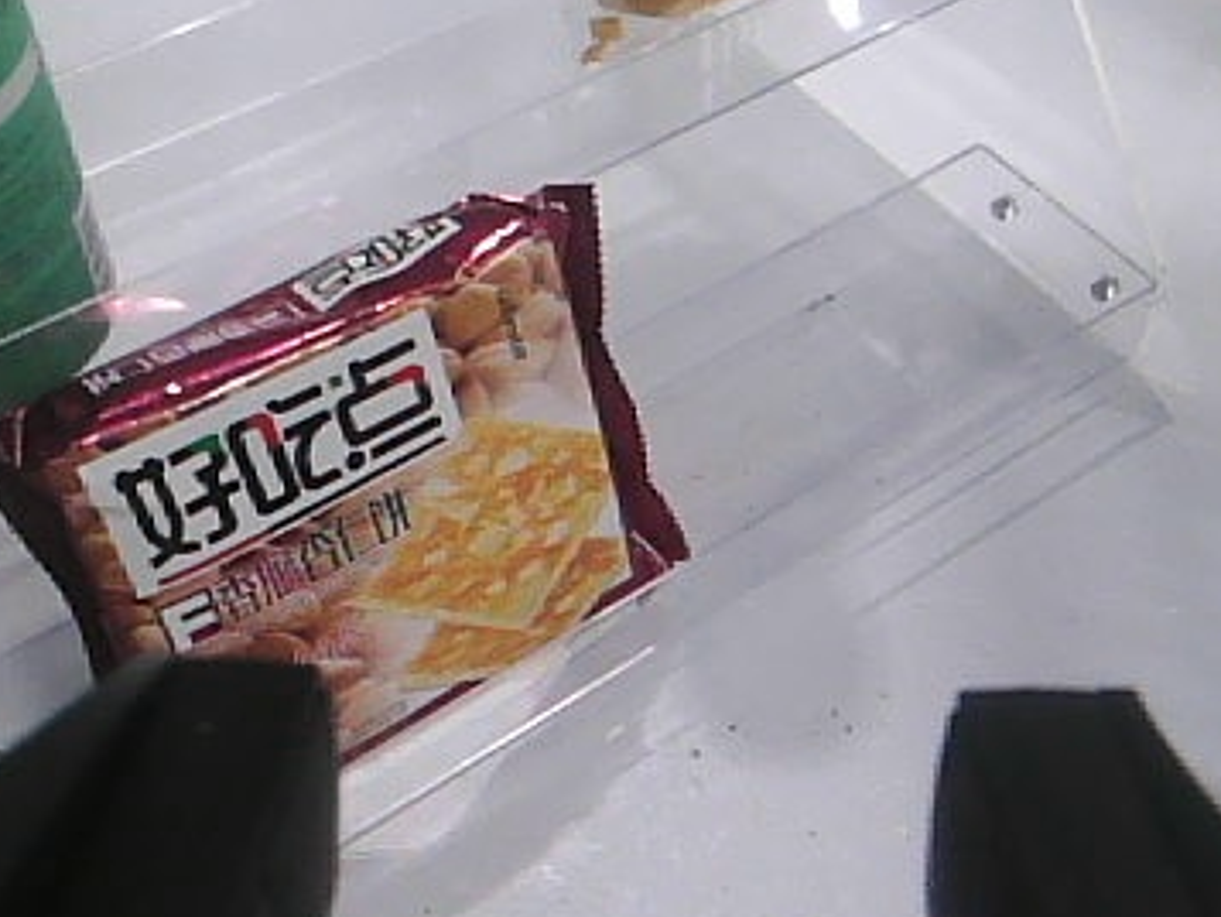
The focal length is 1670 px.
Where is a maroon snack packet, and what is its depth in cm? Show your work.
Pixel: (371, 477)
Endpoints: (80, 630), (618, 376)
Apparent size = √((618 - 80)² + (630 - 376)²) = 595 px
Actual size ≈ 13.5 cm
Depth = focal length × actual size / apparent size = 1670 × 13.5 / 595 = 37.9 cm
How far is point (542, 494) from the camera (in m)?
0.408
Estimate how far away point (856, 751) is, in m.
0.435
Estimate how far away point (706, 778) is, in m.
0.429
